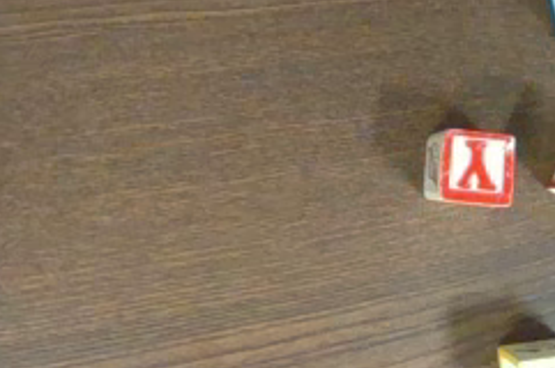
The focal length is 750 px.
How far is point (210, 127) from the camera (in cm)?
33.6
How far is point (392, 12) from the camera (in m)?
0.347
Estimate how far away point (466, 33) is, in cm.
34.9
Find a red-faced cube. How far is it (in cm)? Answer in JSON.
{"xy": [470, 155], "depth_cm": 31.2}
